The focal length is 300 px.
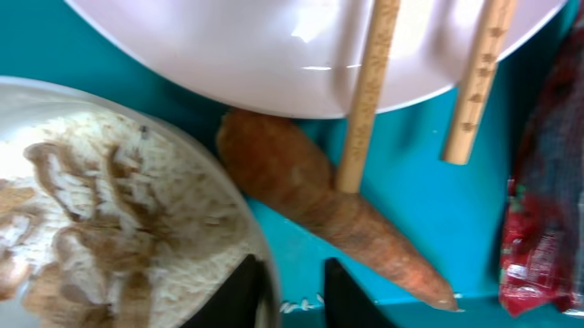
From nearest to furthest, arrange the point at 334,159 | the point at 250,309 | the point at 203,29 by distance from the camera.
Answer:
the point at 250,309 → the point at 203,29 → the point at 334,159

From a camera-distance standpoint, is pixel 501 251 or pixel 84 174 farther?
pixel 501 251

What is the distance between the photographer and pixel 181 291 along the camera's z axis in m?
0.117

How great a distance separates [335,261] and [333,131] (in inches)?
2.00

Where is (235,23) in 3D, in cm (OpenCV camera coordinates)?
(-1.9, -4.8, 10.0)

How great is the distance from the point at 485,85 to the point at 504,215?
7.7 cm

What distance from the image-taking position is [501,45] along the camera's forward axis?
8.4cm

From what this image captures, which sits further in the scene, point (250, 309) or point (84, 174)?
point (84, 174)

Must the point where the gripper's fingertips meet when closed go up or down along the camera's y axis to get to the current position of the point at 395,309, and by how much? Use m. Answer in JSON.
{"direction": "down", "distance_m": 0.036}

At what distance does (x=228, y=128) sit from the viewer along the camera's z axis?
0.092 metres

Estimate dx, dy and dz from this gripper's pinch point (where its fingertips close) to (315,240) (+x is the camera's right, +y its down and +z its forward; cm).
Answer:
(1.1, -0.1, 3.5)

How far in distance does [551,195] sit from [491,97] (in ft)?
0.138

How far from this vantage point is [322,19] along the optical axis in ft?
0.336

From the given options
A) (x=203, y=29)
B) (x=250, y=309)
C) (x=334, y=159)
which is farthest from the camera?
(x=334, y=159)

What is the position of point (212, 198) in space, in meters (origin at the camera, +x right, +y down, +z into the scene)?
(-0.029, 0.012, 0.106)

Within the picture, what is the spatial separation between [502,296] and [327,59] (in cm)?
13.3

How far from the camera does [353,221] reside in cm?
10.3

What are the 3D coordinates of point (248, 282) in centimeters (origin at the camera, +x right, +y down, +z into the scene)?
(-1.1, 3.0, 7.4)

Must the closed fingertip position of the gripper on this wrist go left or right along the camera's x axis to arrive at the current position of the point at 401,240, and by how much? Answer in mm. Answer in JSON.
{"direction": "right", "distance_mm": 44}

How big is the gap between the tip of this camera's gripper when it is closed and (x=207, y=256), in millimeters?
37

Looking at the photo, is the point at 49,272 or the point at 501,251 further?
the point at 501,251

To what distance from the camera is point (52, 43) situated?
10.2 centimetres

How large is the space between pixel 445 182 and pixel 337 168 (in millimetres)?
57

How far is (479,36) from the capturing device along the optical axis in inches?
3.33

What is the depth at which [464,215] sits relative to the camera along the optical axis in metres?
0.132

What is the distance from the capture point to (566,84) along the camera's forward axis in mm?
90

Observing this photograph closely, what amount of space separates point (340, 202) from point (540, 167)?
2.91 inches
